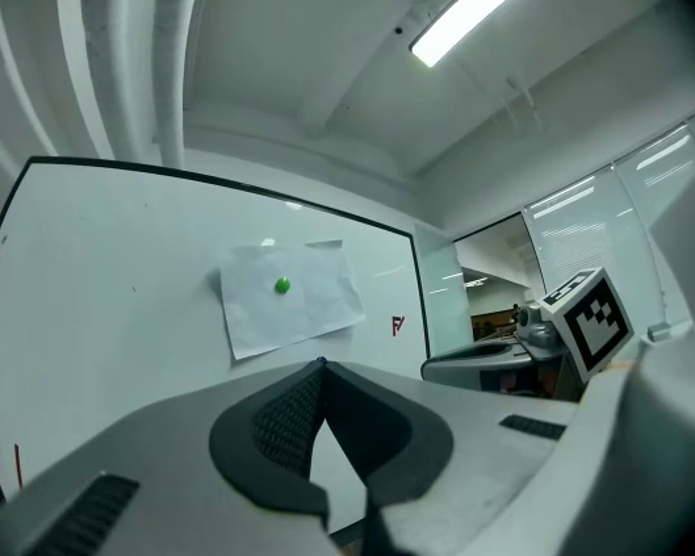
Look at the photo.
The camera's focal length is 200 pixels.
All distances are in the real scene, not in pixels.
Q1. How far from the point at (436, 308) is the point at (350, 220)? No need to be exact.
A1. Close to 6 ft.

